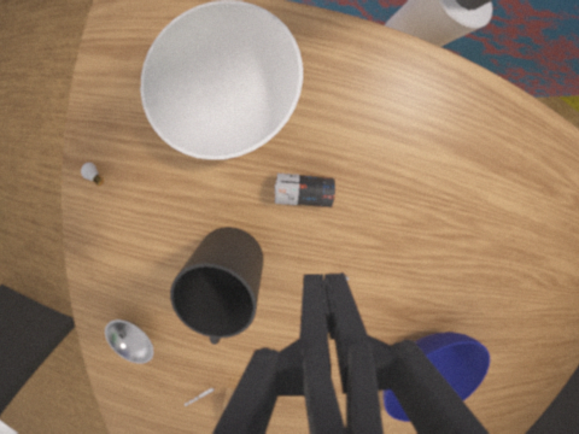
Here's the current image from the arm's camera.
(1) In this image, which is closer: the battery at (304, 191) or the mug at (215, 288)?
Solution: It's the battery.
(2) In this image, which is closer: the bowl at (221, 80) or the spot at pixel (47, 204)?
Solution: It's the bowl at (221, 80).
(3) In this image, which is closer: the bulb at (92, 174) or the spot at pixel (445, 359)?
Solution: It's the bulb at (92, 174).
(4) In this image, which is closer: the spot at pixel (532, 0) or the spot at pixel (361, 83)?
Solution: It's the spot at pixel (361, 83).
(5) In this image, which is closer: the spot at pixel (258, 268) or the spot at pixel (79, 312)?
Solution: It's the spot at pixel (258, 268).
(6) For the log: distance between the spot at pixel (265, 328) and the spot at pixel (258, 268)?
Solution: It comes to 12.7 cm.
